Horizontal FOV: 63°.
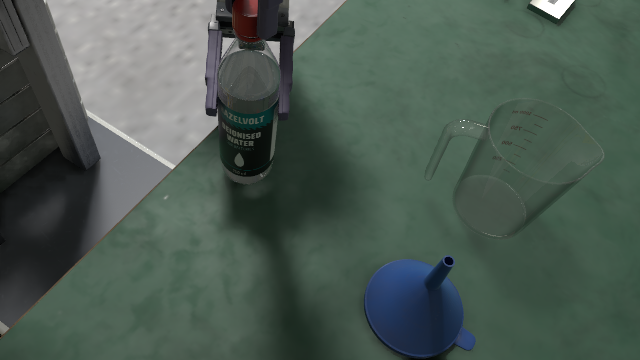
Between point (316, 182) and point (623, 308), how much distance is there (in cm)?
40.5

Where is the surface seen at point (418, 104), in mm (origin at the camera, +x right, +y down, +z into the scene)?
(147, -112, 784)

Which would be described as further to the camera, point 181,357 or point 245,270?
point 245,270

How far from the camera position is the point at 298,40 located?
2.08 metres

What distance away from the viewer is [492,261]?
65.1cm

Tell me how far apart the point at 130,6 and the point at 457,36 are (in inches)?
62.39

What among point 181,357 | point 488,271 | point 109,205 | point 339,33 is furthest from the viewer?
point 109,205

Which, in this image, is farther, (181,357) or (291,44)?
(291,44)

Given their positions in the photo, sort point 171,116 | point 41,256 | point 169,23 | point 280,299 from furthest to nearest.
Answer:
point 169,23 > point 171,116 > point 41,256 > point 280,299

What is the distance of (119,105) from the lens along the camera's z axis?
178.1cm

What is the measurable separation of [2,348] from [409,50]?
2.219 ft

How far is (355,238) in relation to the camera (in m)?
0.64

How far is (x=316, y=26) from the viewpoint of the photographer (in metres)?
2.13

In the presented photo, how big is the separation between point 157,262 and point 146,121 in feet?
4.14

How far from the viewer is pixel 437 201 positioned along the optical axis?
0.69 meters

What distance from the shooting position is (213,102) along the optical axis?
55.7cm

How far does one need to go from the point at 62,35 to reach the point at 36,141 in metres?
0.78

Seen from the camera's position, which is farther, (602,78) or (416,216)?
(602,78)

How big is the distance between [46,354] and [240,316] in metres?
0.19

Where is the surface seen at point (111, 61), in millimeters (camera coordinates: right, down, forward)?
(-746, -424, 1886)

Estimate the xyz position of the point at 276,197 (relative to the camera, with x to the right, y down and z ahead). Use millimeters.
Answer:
(-55, 22, 662)

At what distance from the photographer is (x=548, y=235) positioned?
68.3 cm

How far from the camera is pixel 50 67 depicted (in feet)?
3.55
